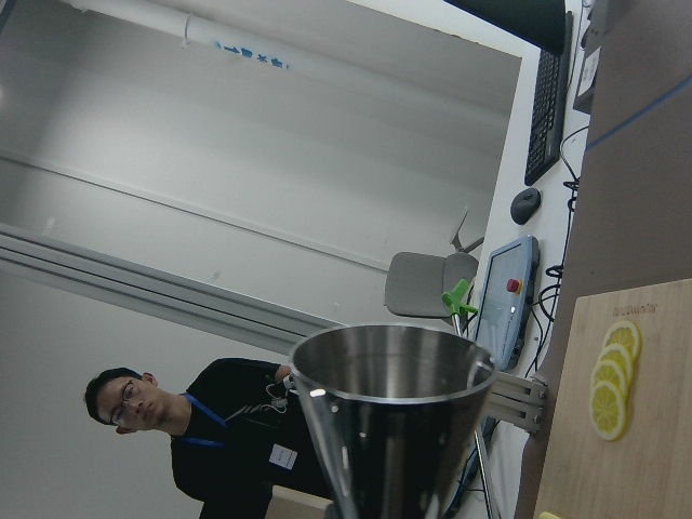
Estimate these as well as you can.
The range from the camera to point (x=529, y=427) is 26.7 inches.
The range from the camera to point (x=386, y=56) is 95.4 inches.
The distance from the camera to point (x=311, y=198) is 107.0 inches.
The 3D distance between point (x=386, y=56) and point (x=354, y=65) comes to 6.9 inches.
The estimated depth of point (x=354, y=65) from the camera is 98.5 inches.
The distance from point (x=311, y=198) to point (x=581, y=79) is 73.4 inches.
The depth of point (x=575, y=245) is 29.0 inches.
